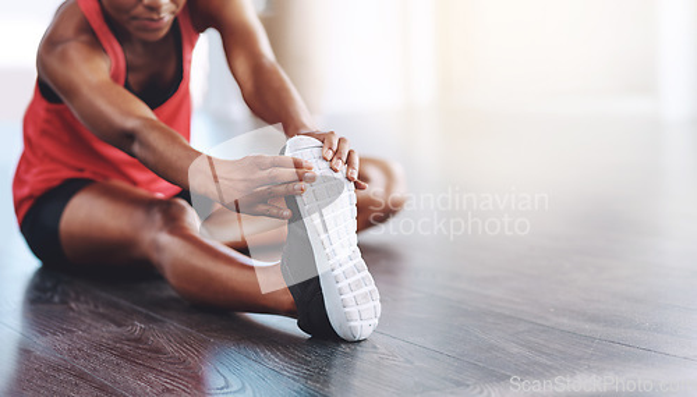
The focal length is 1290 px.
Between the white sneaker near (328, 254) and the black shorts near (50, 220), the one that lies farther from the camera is the black shorts.
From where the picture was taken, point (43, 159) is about 2.10 m away.
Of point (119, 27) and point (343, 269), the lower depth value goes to point (343, 269).
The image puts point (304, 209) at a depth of 1.63 m.
